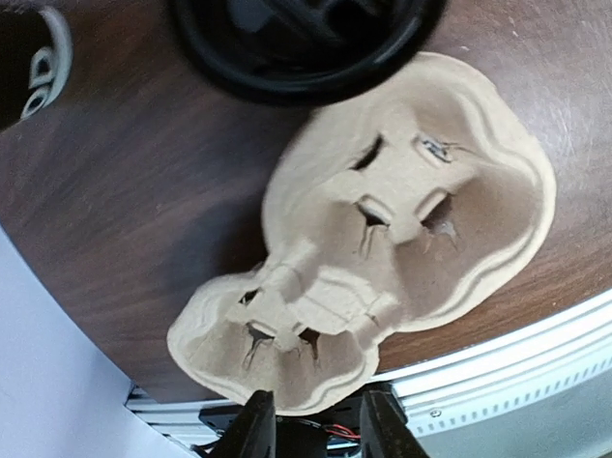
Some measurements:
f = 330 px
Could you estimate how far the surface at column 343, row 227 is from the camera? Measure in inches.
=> 5.7in
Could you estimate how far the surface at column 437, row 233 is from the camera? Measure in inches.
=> 6.1in
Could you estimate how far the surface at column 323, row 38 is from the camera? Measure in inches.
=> 3.6in
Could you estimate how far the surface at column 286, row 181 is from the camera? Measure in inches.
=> 4.6in
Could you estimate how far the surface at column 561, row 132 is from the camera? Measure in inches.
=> 4.9in
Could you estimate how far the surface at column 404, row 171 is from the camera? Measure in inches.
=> 5.7in
